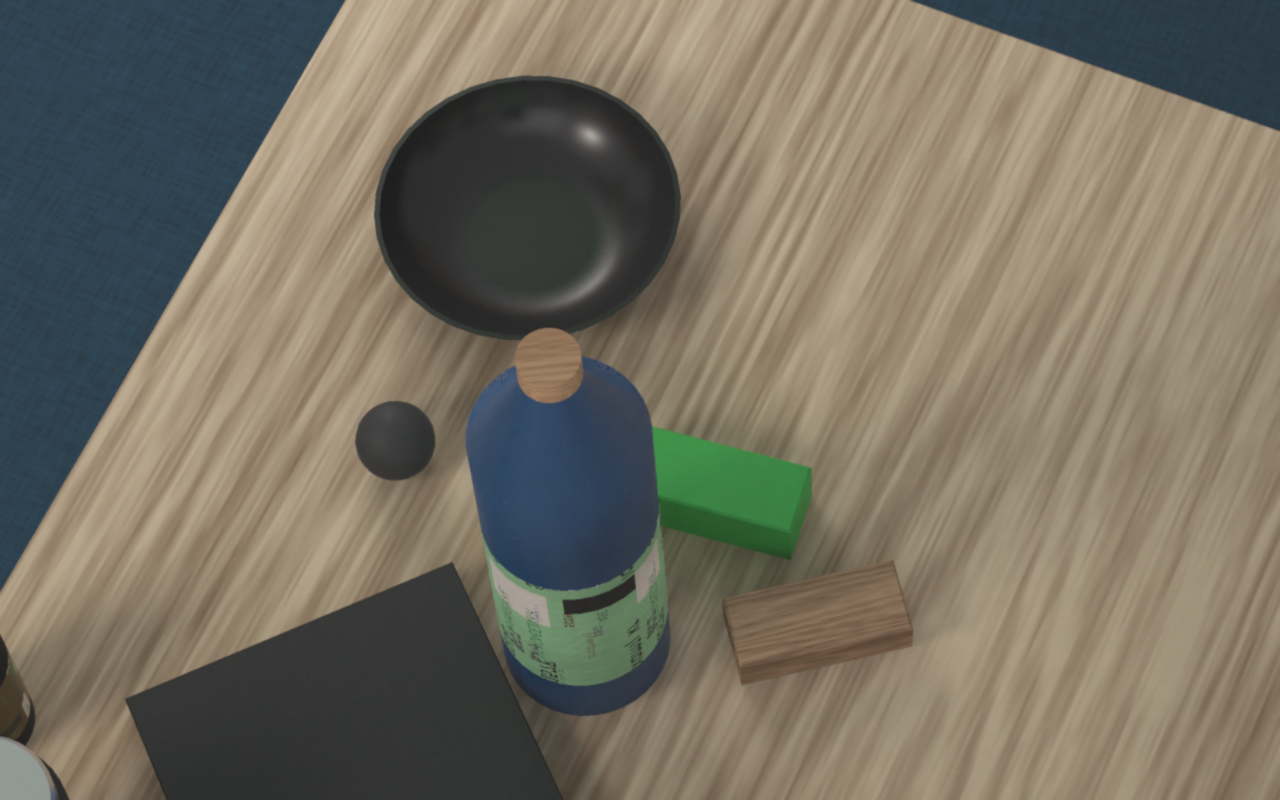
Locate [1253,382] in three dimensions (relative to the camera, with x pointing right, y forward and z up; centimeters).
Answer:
(33.0, 201.3, 0.9)

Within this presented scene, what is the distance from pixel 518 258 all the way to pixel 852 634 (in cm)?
29.9

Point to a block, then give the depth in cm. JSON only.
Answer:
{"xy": [730, 493], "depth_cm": 195.6}

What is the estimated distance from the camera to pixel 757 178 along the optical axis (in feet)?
6.842

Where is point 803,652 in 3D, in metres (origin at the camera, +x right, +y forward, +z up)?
(0.084, 1.925, -0.130)

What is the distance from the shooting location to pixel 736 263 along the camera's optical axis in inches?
81.13

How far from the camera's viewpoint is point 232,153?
2.904 metres

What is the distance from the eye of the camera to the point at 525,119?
2.090m

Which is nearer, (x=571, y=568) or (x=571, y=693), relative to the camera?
(x=571, y=568)

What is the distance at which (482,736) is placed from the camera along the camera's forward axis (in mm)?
1914

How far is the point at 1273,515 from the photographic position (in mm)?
1976

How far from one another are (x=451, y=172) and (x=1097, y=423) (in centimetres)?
38.5

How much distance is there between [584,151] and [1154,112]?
0.320 meters

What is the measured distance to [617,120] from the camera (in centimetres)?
207.5

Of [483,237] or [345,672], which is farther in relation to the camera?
[483,237]

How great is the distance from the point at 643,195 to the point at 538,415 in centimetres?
38.6

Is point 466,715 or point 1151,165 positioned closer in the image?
point 466,715

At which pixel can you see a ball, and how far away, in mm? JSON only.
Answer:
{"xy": [395, 440], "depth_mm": 1973}

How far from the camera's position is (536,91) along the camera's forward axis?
208.3 cm
